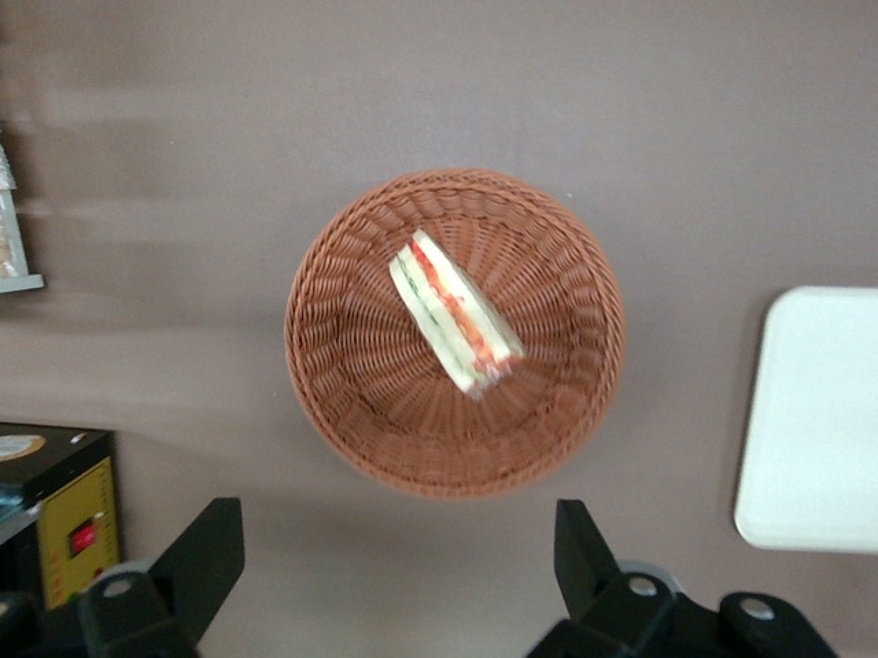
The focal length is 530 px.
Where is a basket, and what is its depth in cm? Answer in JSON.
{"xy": [373, 387], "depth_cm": 51.6}
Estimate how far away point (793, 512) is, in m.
0.536
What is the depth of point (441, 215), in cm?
47.7
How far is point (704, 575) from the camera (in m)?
0.558
